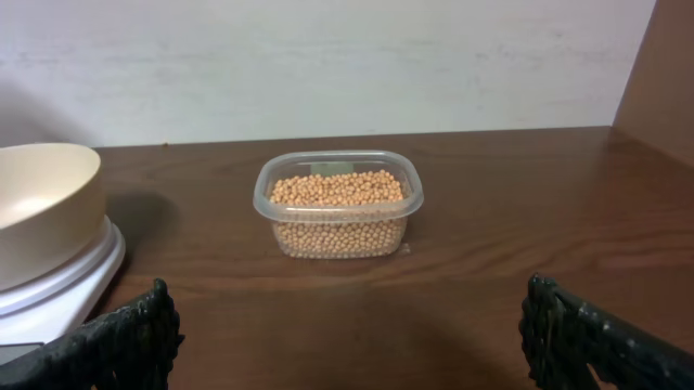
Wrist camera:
**Question:** Sideways, where's the scale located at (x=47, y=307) compared to the fingertips? Give it in metres. Roughly is fine.
**Answer:** Left: 0.23 m.

**Question:** Tell me the sideways offset of the bowl located at (x=68, y=218) relative to the end effector. Give it in metres. Roughly is fine.
**Answer:** Left: 0.22 m.

**Question:** What's the forward offset of the scale from the fingertips along the tool axis? Give it in metres. Roughly is fine.
**Answer:** 0.14 m.

**Question:** Give me the depth of the bowl located at (x=68, y=218). Give it in metres. Roughly is fine.
**Answer:** 0.27 m.

